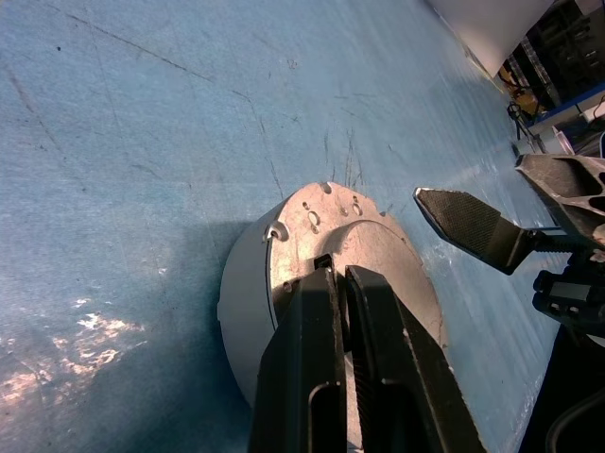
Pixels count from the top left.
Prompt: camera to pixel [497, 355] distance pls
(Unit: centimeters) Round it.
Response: 30cm, roughly.

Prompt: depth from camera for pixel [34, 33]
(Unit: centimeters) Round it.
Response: Roughly 12cm.

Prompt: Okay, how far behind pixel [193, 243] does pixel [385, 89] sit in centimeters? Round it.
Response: By about 21cm.

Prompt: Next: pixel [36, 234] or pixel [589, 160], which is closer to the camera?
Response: Pixel [36, 234] is closest.

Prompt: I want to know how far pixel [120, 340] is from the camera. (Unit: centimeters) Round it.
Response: The camera is 10cm from pixel [120, 340].

